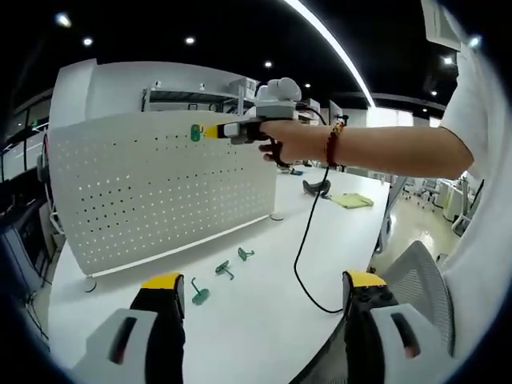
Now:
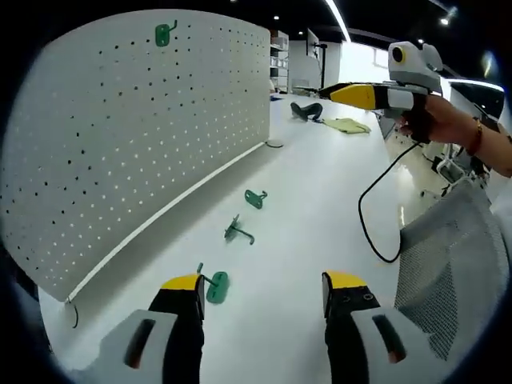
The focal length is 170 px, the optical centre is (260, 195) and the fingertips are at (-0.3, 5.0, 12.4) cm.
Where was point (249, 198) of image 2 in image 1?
[240, 253]
